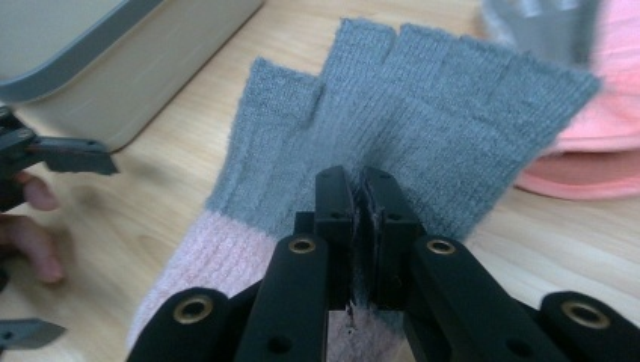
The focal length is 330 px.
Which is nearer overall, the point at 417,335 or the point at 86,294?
the point at 417,335

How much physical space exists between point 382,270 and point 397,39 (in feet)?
0.37

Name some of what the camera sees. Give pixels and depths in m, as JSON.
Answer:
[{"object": "pink cuff", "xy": [213, 258], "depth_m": 0.151}]

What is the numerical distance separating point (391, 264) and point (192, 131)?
24.3 centimetres

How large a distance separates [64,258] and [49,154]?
89mm

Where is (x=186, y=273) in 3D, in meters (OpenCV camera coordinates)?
(-0.063, 0.044, 0.154)

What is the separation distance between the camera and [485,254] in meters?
0.19

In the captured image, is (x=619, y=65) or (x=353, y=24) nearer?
(x=353, y=24)

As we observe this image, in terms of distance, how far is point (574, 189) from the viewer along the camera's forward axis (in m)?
0.19

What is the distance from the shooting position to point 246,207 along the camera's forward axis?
152 millimetres

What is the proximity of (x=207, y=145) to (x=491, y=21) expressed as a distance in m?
0.25

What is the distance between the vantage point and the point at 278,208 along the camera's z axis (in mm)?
141

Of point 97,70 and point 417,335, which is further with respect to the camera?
point 97,70

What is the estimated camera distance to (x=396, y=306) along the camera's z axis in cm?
7.9

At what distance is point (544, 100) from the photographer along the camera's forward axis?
0.11m

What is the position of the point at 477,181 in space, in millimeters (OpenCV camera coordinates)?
(55, 0, 113)

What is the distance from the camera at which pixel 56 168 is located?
200 mm

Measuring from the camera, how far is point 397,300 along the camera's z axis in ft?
0.26
